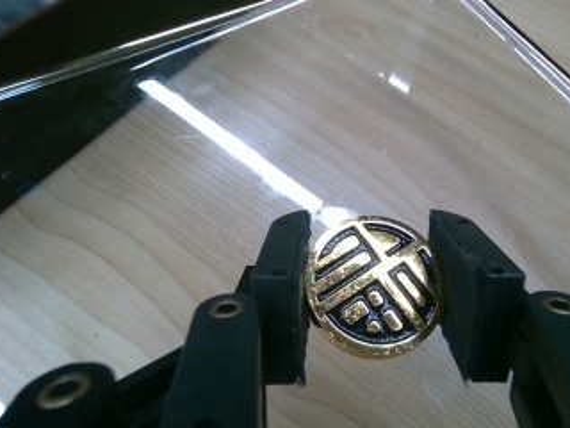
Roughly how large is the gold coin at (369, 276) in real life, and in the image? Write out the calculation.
Physical size ≈ 3.3 cm
Opposite edges: (343, 223), (406, 351)
Size in the image = √((406 - 343)² + (351 - 223)²) = 143 px
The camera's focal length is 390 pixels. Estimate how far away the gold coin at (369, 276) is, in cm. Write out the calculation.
Depth = focal length × physical size / size in the image = 390 × 3.3 / 143 = 9.0 cm
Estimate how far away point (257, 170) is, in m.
0.19
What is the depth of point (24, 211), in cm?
17.3
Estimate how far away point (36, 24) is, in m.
0.14
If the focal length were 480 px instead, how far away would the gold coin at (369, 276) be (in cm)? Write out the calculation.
Depth = focal length × physical size / size in the image = 480 × 3.3 / 143 = 11.1 cm
